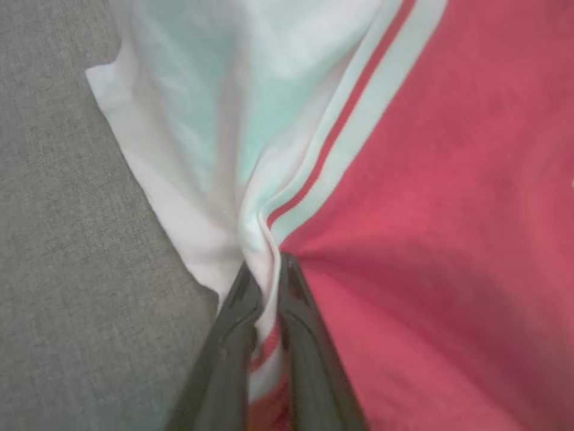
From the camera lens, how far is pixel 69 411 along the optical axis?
0.084 metres

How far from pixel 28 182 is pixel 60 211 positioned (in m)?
0.020

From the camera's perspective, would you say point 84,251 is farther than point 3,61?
No

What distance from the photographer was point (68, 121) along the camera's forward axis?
118mm

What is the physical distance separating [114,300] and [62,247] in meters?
0.029

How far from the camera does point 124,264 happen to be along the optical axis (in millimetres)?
100

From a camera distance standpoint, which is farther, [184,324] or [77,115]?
[77,115]

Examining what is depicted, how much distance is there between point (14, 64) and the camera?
0.419 ft

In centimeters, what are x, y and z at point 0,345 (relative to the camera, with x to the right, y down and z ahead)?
(-10.1, 4.5, 9.1)

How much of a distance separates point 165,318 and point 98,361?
0.085 ft

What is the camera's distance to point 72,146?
11.4 centimetres

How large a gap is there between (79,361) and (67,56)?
0.430 ft

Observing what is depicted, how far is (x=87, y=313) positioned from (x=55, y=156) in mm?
65

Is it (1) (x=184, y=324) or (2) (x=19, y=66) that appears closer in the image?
(1) (x=184, y=324)

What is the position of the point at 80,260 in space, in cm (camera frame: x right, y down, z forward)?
(-7.5, 1.6, 10.0)

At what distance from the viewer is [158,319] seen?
94 mm

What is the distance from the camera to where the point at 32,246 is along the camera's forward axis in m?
0.101

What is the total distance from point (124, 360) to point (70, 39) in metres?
0.144

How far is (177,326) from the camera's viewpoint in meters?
0.094

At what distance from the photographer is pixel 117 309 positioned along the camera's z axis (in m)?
0.095

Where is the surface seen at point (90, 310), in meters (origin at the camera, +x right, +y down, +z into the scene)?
(-0.068, 0.033, 0.095)
